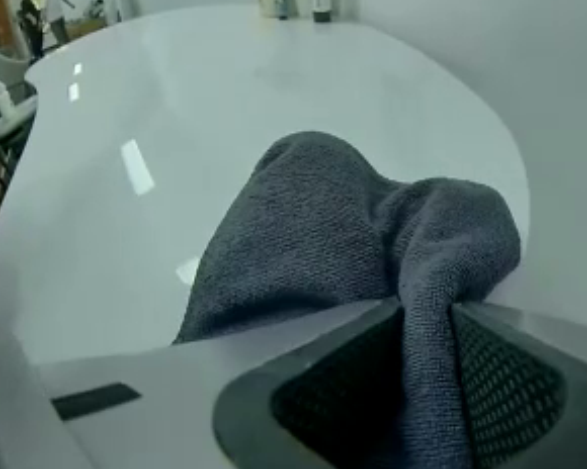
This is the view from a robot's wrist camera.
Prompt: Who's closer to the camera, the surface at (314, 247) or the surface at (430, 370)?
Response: The surface at (430, 370)

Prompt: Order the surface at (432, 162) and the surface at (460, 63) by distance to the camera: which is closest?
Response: The surface at (432, 162)

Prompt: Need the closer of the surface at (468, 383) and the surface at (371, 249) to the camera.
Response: The surface at (468, 383)

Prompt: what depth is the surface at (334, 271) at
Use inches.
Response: Roughly 4.8 in

